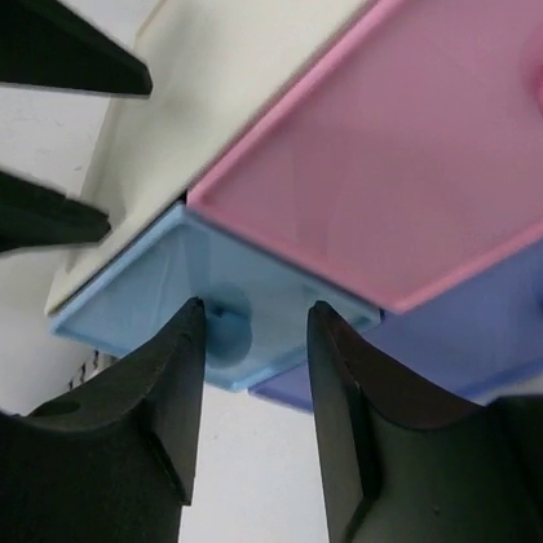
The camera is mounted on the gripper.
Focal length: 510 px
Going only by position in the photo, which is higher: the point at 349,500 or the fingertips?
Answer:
The fingertips.
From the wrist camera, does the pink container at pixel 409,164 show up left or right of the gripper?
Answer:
Right.
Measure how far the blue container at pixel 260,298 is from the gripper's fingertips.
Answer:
0.3 in.
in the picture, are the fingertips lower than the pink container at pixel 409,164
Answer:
Yes.
